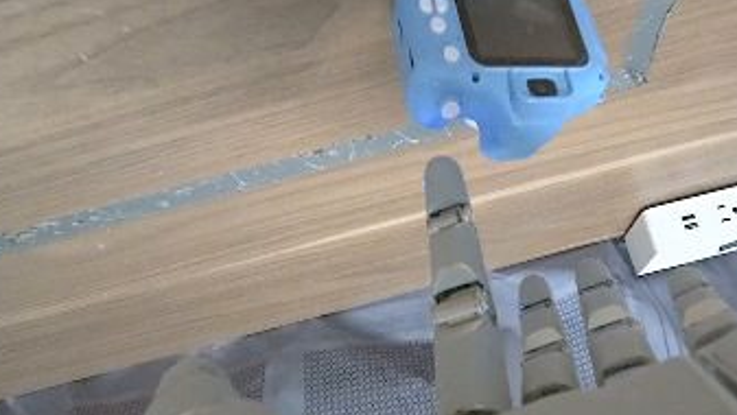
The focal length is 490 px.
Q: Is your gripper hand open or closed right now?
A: Open, with fingers extended
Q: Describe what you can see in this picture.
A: A grey robotic hand with its fingers extended reaches toward a blue device with a dark screen on a wooden surface marked with grey tape, with a white power strip off to the right.
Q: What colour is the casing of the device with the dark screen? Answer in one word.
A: Blue
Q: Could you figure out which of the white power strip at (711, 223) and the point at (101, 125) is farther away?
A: the white power strip at (711, 223)
